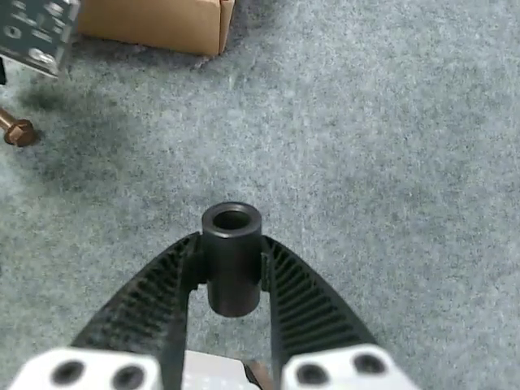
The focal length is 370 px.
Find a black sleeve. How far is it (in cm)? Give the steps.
Pixel: (231, 280)
Endpoints: (232, 201), (234, 317)
Apparent span = sqrt((234 - 232)**2 + (317 - 201)**2) = 116 px
Physical span ~ 4.2 cm
Depth = focal length * physical span / apparent span = 370 * 4.2 / 116 = 13.4 cm
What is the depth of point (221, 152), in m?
0.274
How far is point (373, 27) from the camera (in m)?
0.303
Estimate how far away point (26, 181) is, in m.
0.261
